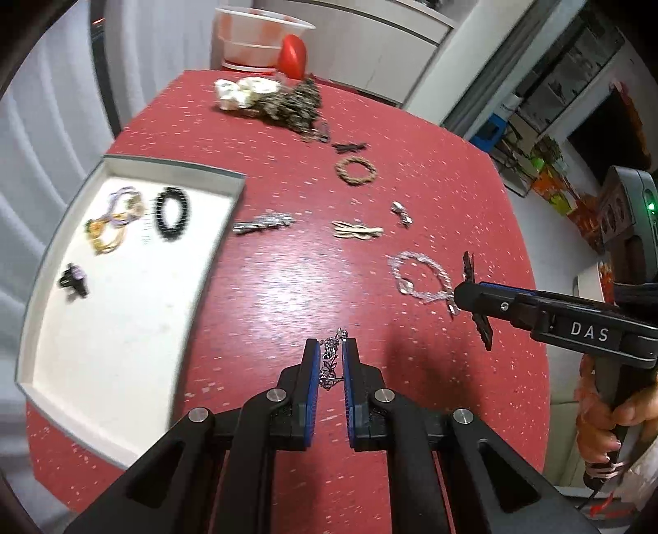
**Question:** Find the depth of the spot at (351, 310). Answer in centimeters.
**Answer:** Its depth is about 24.7 centimeters.

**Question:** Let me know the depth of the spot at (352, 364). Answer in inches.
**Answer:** Roughly 3.8 inches.

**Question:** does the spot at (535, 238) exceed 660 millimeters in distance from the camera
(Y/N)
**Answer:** Y

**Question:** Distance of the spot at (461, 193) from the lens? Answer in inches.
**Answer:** 15.3 inches, roughly.

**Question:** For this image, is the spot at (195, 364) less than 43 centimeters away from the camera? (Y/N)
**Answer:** Y

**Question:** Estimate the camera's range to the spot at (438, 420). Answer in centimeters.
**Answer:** Looks like 6.6 centimeters.

